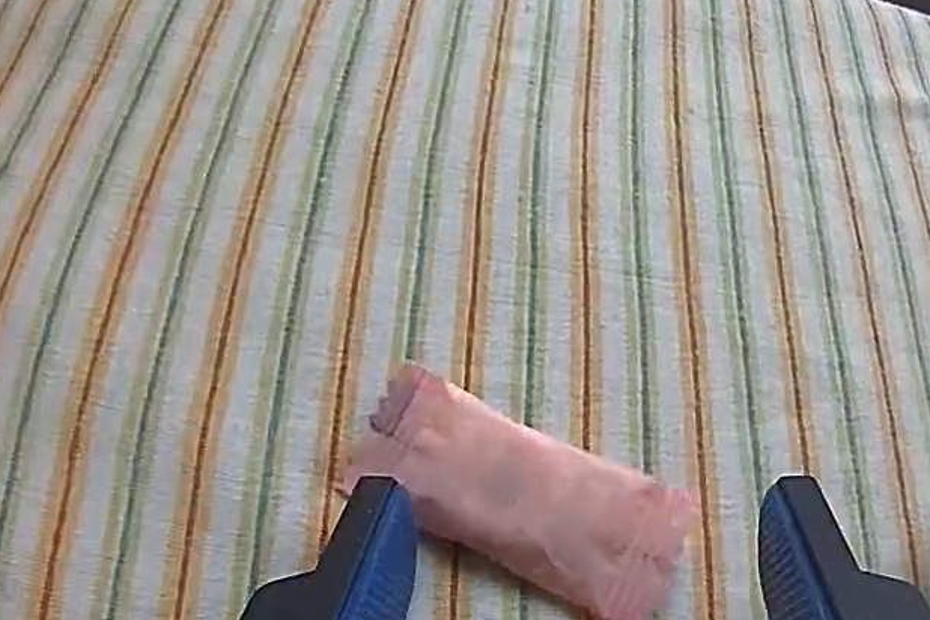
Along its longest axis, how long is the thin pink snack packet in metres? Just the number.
0.048
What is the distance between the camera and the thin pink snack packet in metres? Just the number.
0.127
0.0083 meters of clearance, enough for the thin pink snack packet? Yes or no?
No.
